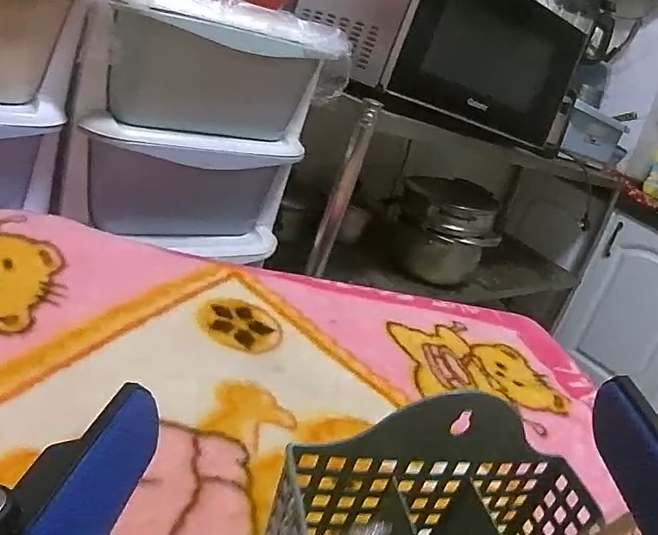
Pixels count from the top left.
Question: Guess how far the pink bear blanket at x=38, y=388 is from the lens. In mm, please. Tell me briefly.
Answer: The range from the camera to the pink bear blanket at x=38, y=388 is 369 mm.

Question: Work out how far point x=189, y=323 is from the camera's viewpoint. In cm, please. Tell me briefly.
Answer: Point x=189, y=323 has a depth from the camera of 52.3 cm.

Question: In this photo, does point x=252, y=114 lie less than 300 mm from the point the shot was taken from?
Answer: no

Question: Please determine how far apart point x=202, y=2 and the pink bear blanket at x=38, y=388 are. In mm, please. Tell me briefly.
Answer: The distance from point x=202, y=2 to the pink bear blanket at x=38, y=388 is 468 mm.

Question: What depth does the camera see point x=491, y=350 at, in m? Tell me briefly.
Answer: Relative to the camera, point x=491, y=350 sits at a depth of 0.682 m.

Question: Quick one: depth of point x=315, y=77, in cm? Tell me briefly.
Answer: The depth of point x=315, y=77 is 77.7 cm.

